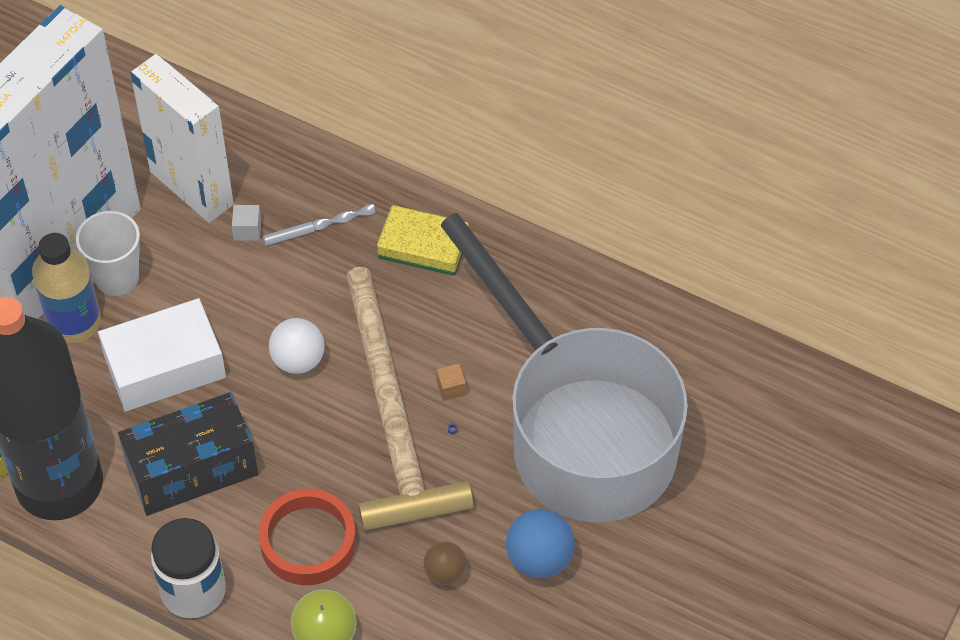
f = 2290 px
1. Determine whether the hammer at pixel (395, 425) is positioned at a distance of less than 1.1 meters from the camera. (Y/N)
N
2. Is the ball at pixel (540, 543) more distant from the camera than 4 meters? (Y/N)
N
3. need distance the pot at pixel (586, 408) to the spot at (444, 494)
(in m) Use a full sentence.
The actual distance between the pot at pixel (586, 408) and the spot at (444, 494) is close to 0.18 meters.
